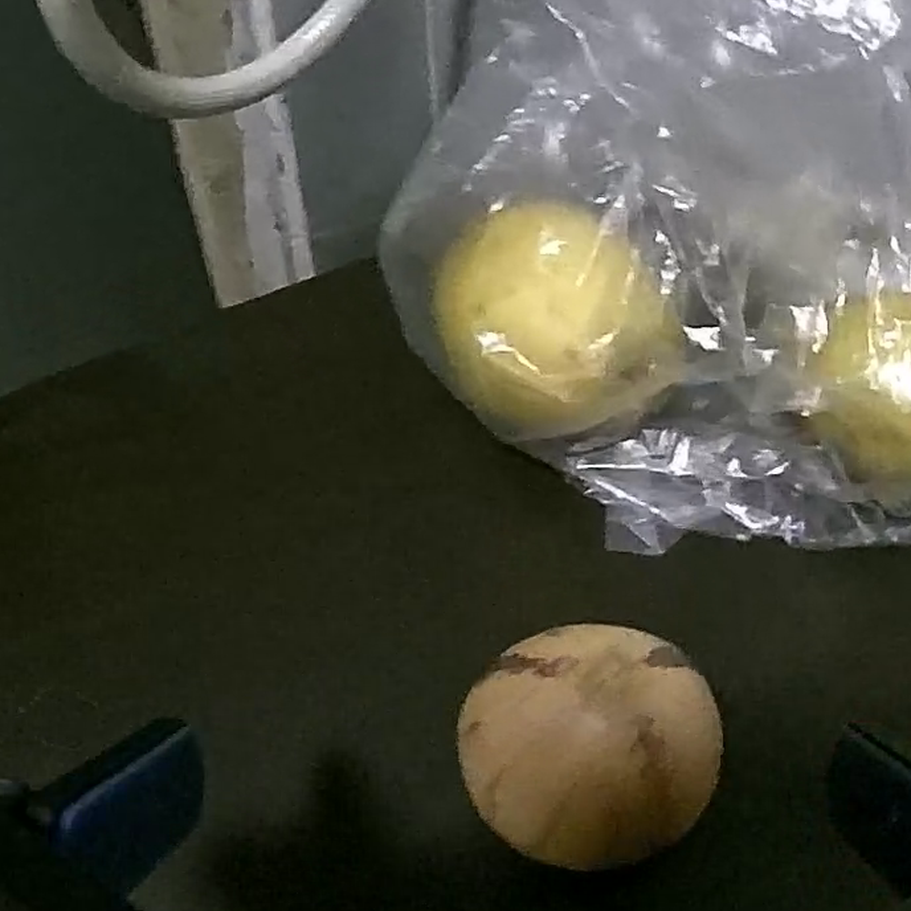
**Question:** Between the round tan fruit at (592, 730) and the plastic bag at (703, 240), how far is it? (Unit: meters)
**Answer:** 0.103

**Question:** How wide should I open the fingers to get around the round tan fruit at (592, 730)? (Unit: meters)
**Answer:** 0.050

